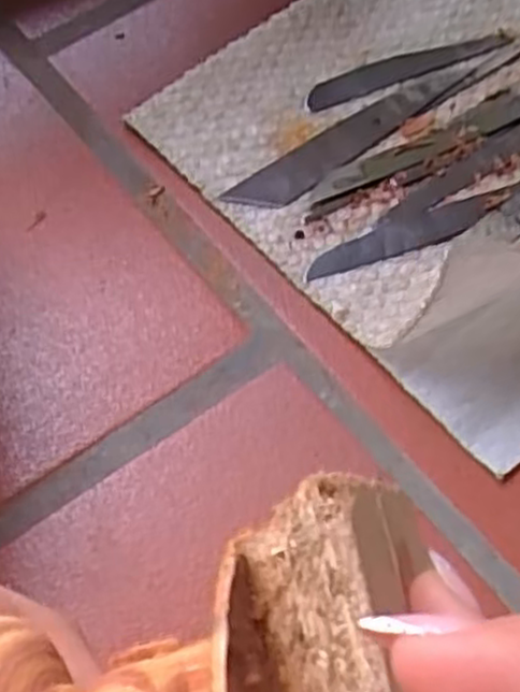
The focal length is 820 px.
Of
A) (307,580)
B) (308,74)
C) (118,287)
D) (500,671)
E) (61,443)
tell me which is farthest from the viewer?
(308,74)

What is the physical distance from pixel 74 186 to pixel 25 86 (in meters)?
0.089

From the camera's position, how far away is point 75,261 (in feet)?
1.537

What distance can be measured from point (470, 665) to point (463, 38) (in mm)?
529

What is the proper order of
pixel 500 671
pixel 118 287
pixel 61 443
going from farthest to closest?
pixel 118 287
pixel 61 443
pixel 500 671

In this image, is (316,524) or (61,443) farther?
(61,443)

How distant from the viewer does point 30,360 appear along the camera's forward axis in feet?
1.416

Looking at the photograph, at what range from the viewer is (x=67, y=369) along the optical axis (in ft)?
1.406

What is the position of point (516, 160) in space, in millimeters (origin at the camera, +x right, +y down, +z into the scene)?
(150, -108, 509)

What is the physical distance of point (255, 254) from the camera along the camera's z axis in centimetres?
47.0

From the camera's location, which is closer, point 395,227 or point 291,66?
point 395,227

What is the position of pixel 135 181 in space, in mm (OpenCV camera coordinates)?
(-74, -97, 501)

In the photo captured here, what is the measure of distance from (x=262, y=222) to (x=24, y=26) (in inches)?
8.86

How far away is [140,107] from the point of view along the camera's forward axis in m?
0.515

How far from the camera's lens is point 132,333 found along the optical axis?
0.440m

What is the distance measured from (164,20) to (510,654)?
542 millimetres

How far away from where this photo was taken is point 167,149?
50.3 cm

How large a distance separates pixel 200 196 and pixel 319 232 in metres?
0.073

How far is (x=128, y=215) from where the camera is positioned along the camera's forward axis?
0.485 meters

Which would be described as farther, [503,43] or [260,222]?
[503,43]

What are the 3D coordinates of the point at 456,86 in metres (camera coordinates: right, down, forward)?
(0.121, -0.159, 0.538)

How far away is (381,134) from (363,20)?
0.097m

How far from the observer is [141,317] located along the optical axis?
44.7 cm
